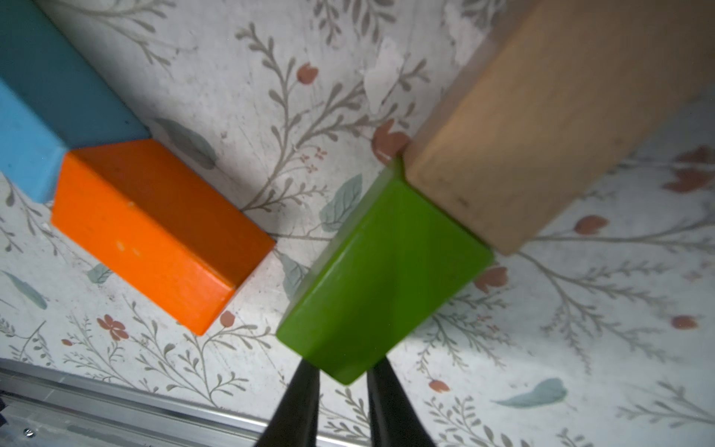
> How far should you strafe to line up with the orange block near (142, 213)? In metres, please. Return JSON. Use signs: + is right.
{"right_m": -0.059}
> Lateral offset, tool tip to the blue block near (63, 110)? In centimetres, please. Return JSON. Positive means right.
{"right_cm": -8.4}
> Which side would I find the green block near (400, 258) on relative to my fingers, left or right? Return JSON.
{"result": "right"}
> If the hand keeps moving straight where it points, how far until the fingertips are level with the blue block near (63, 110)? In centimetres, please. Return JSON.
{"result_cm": 1.6}
